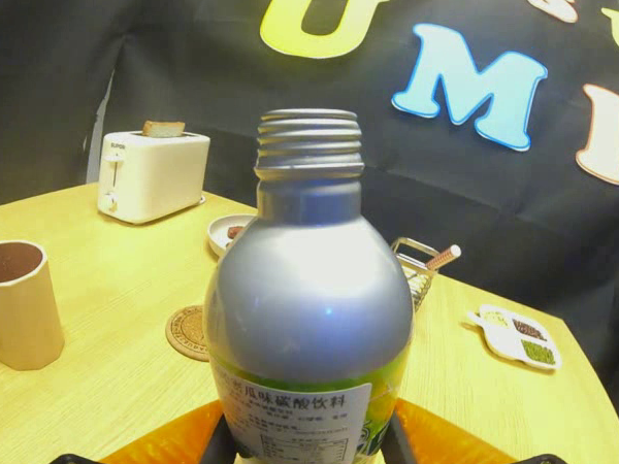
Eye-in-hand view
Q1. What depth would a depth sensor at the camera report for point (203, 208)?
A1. From where the picture was taken, point (203, 208) is about 699 mm away.

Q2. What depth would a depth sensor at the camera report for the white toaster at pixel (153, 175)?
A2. From where the picture was taken, the white toaster at pixel (153, 175) is about 557 mm away.

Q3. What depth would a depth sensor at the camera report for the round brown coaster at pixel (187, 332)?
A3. From where the picture was taken, the round brown coaster at pixel (187, 332) is about 300 mm away.

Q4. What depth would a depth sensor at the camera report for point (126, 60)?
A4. From where the picture was taken, point (126, 60) is about 903 mm away.

